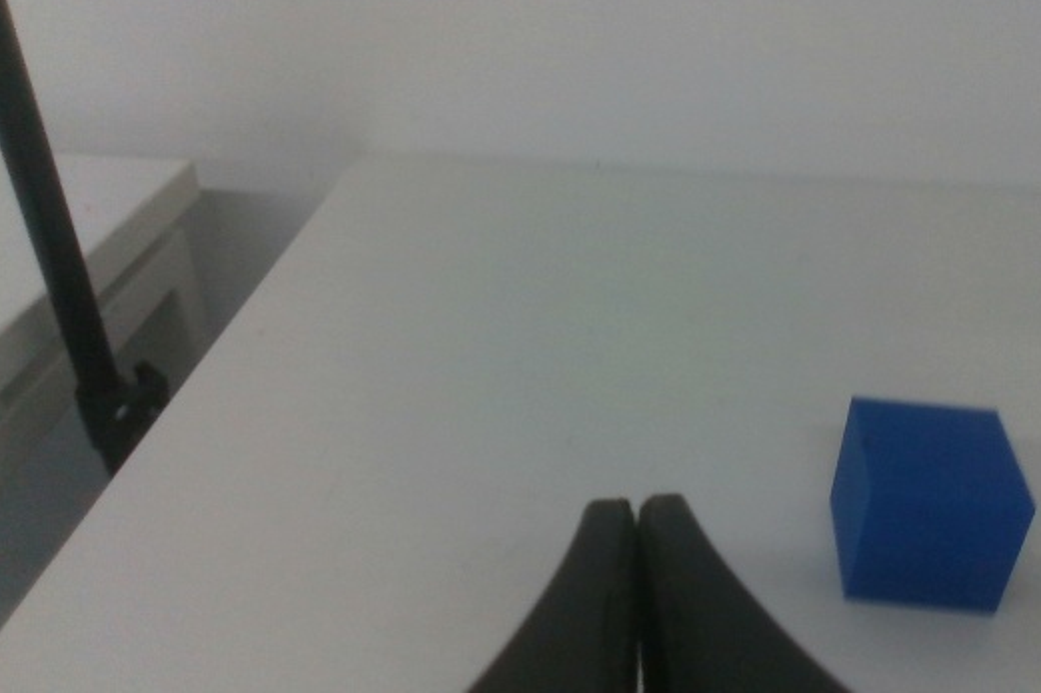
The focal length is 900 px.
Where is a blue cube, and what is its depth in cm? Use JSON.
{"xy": [930, 504], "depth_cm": 28.1}
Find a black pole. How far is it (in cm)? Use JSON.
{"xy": [50, 212], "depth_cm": 39.5}
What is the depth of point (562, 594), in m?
0.091
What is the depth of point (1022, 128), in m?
0.587
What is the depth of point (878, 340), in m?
0.440
